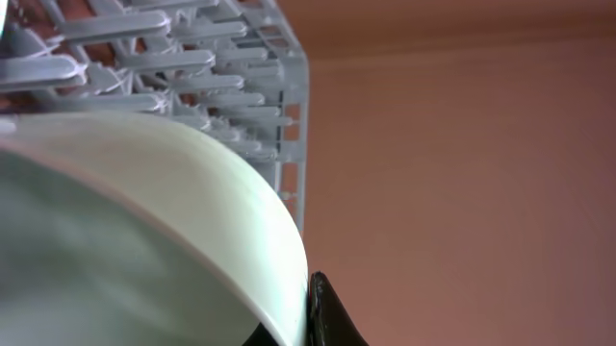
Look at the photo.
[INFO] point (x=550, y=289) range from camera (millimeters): 496
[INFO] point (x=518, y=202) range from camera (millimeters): 526
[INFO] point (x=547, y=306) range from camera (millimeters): 494
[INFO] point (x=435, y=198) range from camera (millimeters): 556
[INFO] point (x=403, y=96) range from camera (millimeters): 603
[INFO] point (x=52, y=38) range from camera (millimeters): 201
